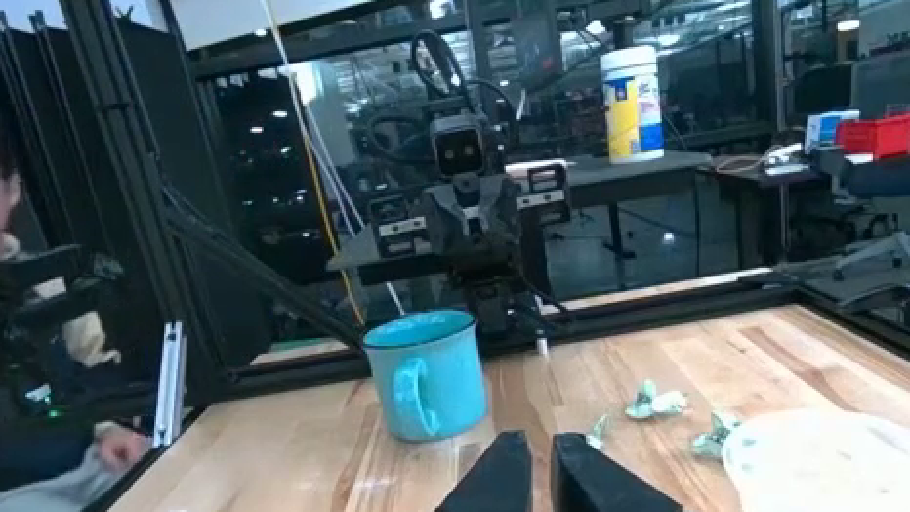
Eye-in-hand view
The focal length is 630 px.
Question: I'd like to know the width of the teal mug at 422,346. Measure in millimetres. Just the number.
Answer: 96

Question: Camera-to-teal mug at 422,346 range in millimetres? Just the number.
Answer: 534

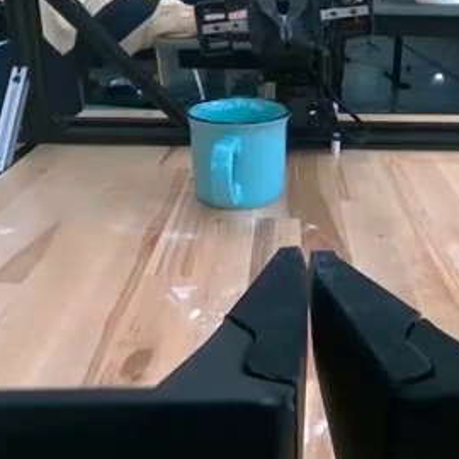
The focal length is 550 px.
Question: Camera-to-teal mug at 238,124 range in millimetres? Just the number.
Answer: 526

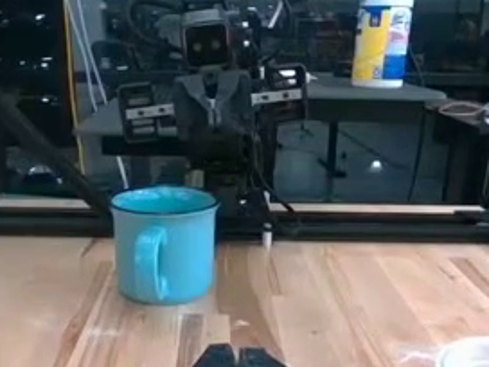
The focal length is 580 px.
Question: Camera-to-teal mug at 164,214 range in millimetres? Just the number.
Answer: 527

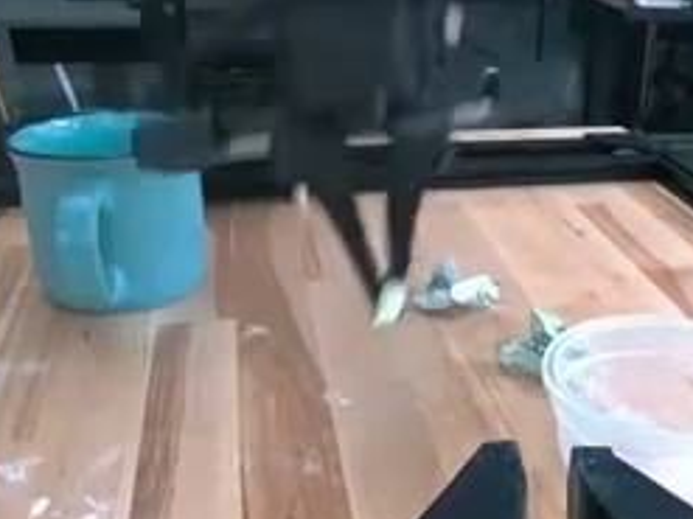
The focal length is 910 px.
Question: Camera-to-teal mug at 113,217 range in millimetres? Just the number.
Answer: 490

